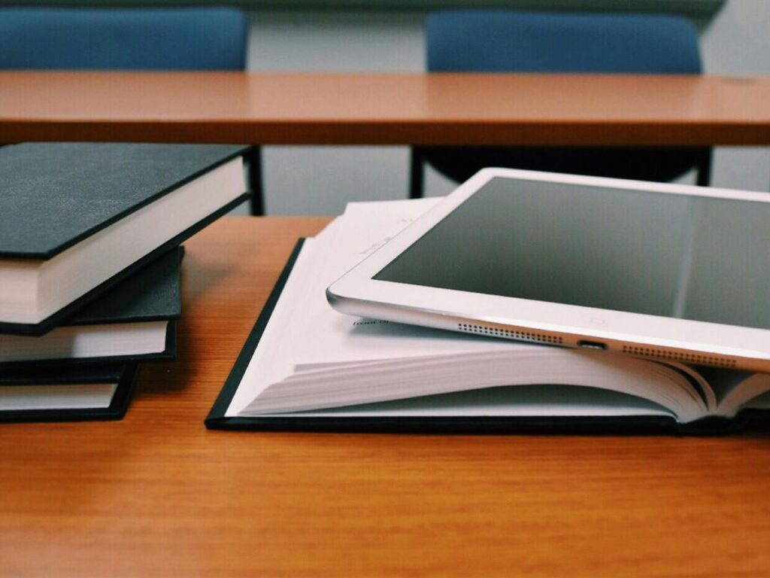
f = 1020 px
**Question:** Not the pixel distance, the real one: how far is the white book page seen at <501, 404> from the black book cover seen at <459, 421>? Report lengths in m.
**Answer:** 0.017 metres

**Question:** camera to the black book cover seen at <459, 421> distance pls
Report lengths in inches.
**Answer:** 13.3 inches

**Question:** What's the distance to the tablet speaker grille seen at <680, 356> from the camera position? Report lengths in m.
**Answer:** 0.314 metres

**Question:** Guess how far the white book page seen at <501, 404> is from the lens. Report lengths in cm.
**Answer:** 34.6 centimetres

